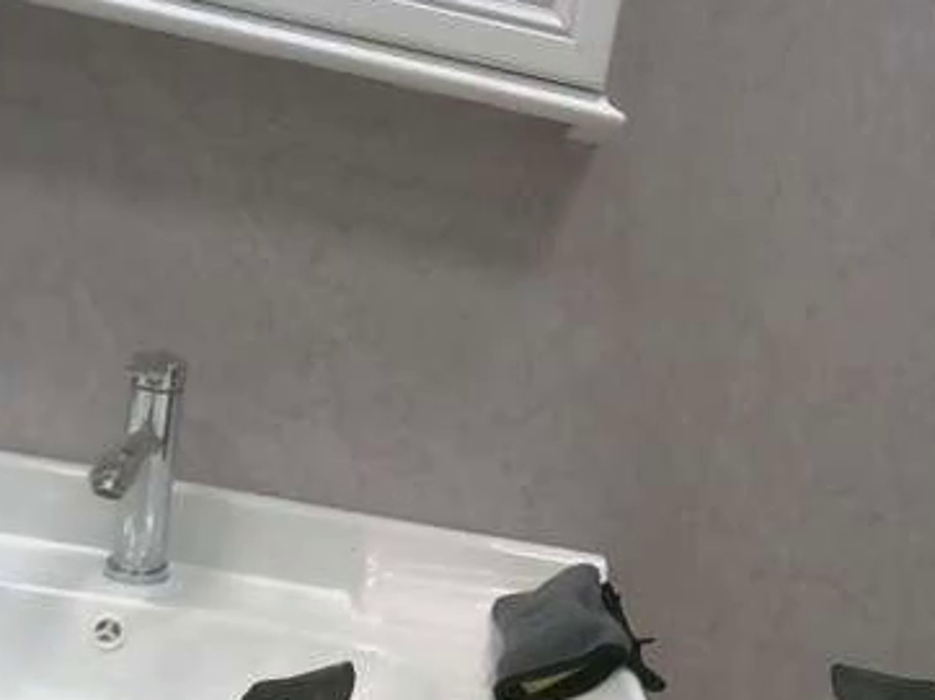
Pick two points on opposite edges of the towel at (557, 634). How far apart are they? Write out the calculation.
Actual span: about 10.9 cm
Edge pixels: (491, 644), (629, 625)
Apparent span = sqrt((629 - 491)^2 + (644 - 625)^2) = 139 px
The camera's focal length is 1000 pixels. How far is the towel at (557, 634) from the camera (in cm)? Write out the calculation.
Distance = focal length * actual span / apparent span = 1000 * 10.9 / 139 = 78.4 cm
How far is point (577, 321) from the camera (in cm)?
89.4
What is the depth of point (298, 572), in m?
0.890
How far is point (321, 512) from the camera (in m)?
0.898
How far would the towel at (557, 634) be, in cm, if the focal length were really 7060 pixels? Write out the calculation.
Distance = focal length * actual span / apparent span = 7060 * 10.9 / 139 = 553.6 cm
